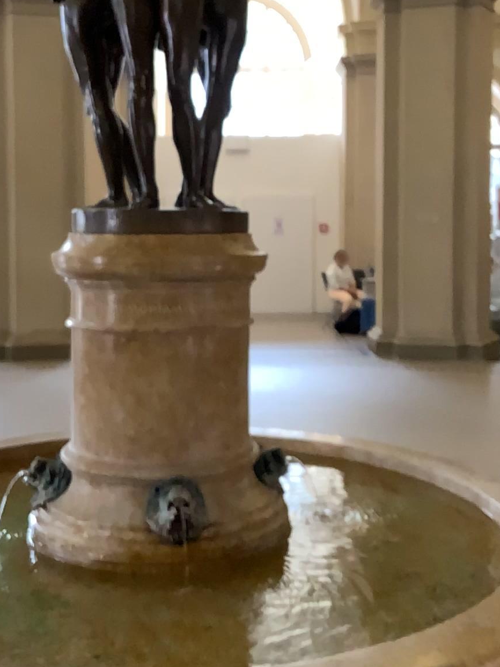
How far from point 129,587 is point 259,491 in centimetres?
38

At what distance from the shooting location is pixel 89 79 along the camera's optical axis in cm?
228

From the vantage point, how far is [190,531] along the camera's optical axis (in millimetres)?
2124

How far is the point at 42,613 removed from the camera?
212 cm

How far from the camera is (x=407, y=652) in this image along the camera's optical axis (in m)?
1.61

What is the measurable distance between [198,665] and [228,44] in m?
1.45

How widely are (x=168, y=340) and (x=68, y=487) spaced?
45 centimetres

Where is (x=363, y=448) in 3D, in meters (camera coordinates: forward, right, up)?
(3.06, 0.37, -0.37)

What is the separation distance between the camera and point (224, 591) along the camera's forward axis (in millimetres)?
2227

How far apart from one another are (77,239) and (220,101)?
524 mm

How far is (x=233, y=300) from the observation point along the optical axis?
2193 millimetres

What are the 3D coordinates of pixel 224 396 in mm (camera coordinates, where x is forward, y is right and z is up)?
(2222, -60, -148)

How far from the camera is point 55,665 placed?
1.90 m

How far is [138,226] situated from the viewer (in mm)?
2119

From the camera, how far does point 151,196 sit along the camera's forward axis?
2217 millimetres

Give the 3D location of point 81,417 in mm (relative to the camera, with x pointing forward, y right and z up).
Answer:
(2200, -397, -198)
